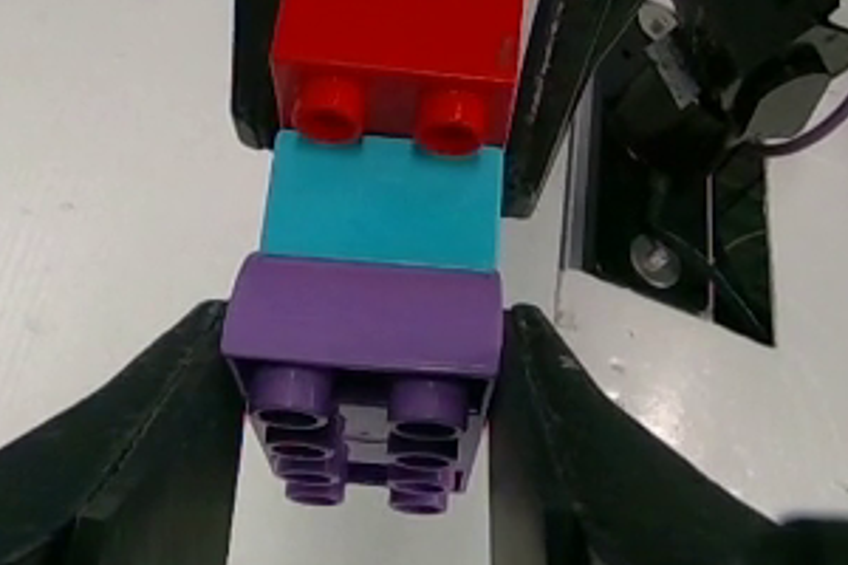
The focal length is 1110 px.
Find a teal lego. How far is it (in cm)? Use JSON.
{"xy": [377, 201], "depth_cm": 14.1}
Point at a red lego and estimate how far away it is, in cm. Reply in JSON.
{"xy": [394, 46], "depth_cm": 13.8}
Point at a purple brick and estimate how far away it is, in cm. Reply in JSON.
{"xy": [363, 365], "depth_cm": 12.0}
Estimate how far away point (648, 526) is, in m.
0.08
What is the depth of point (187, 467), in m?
0.11
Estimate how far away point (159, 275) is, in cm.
43.7
